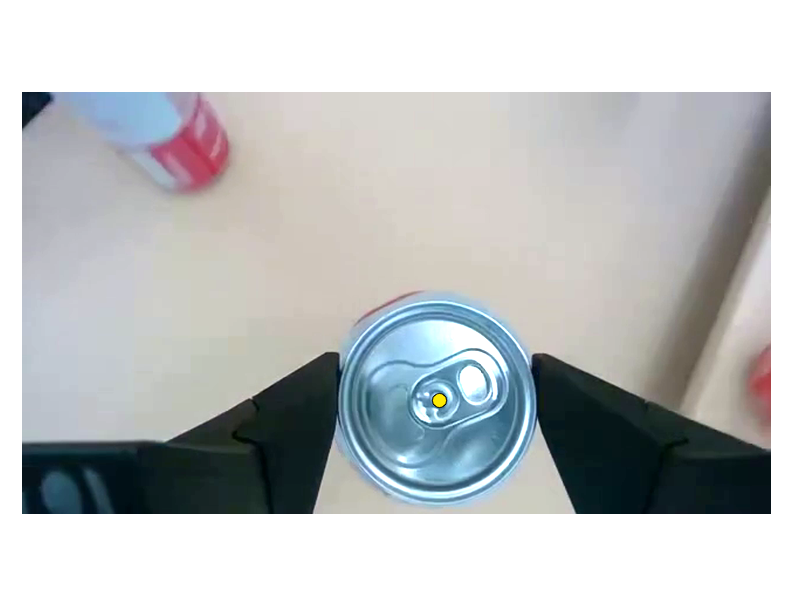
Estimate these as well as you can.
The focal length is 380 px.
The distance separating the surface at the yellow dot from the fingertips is 1.5cm.
